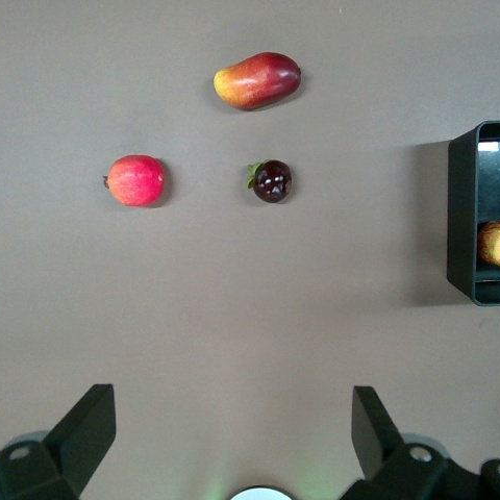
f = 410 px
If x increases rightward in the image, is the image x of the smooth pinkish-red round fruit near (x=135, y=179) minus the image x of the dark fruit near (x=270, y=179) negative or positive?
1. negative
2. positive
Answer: 1
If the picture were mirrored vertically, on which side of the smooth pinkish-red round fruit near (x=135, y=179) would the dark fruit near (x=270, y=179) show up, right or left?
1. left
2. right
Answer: 2
